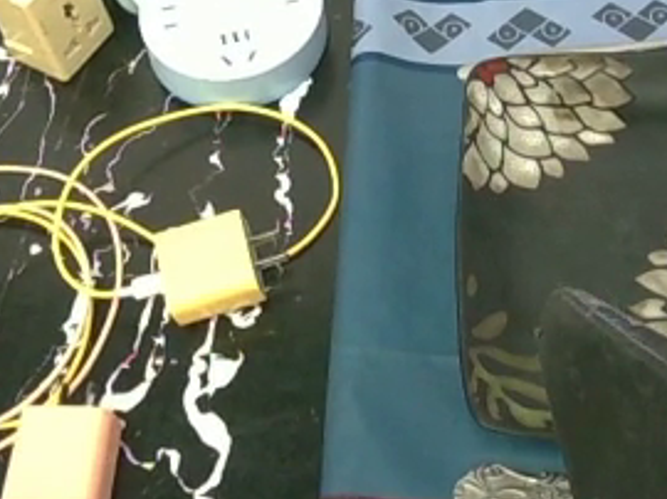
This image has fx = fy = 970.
(1) Does the yellow charger plug located at 206,270 fit in 1.7 centimeters of space side to side?
Solution: no
(2) the depth at the yellow charger plug located at 206,270?
Solution: about 43.4 centimeters
(3) So how far away from us is the white power strip located at 235,8 in this picture?
Solution: about 52.0 centimeters
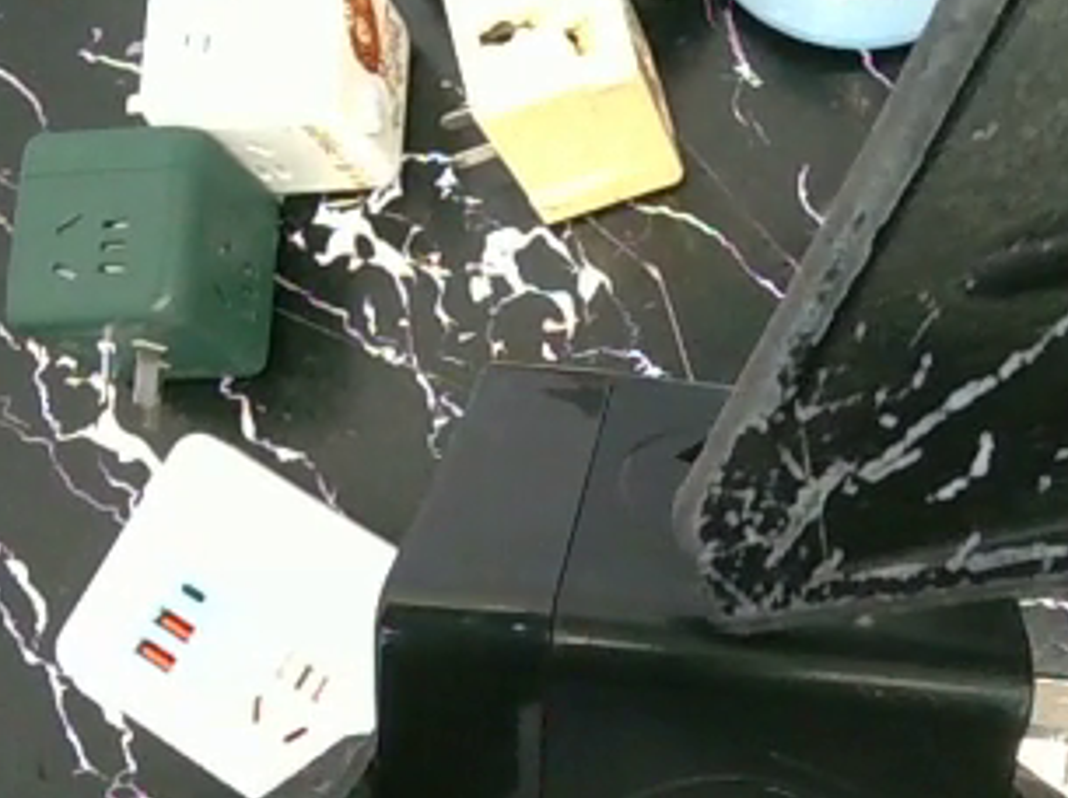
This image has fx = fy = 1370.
(4) Does the green cube located at 141,229 fit in 3 centimeters of space side to side?
Solution: no
(5) the depth at the white power strip located at 222,631?
Solution: about 37.8 centimeters
(6) So how far away from us is the white cube located at 274,54 in this picture?
Solution: about 37.5 centimeters
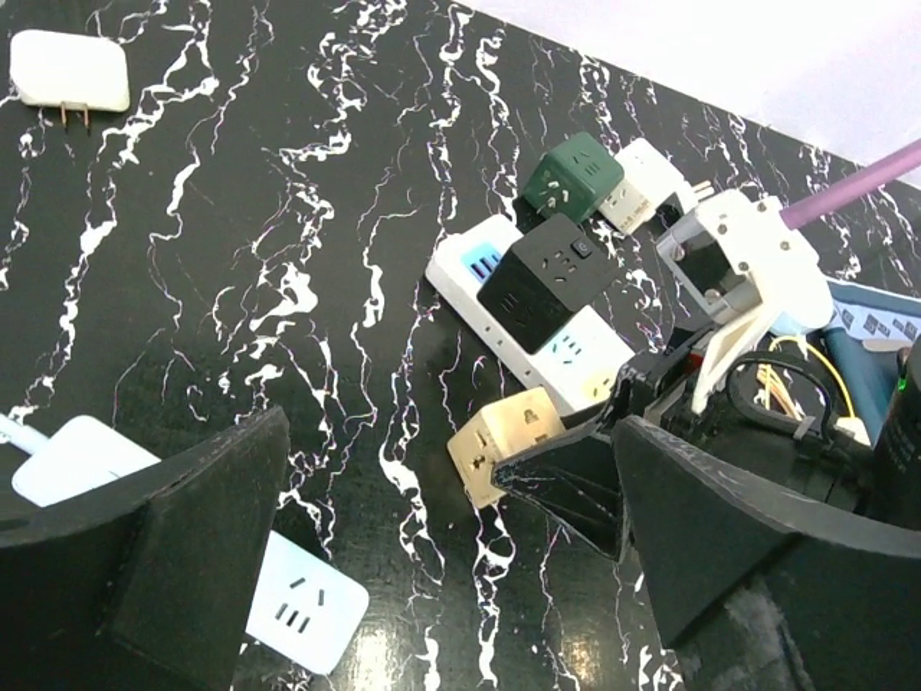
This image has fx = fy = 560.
(7) Does the black cube adapter located at 551,272 fit in 3 centimeters of space side to side?
Solution: no
(8) the depth at the white power strip located at 577,366?
Solution: about 39.7 centimeters
(9) So how far away from us is the black cube adapter located at 551,272 in this picture?
Solution: about 34.7 centimeters
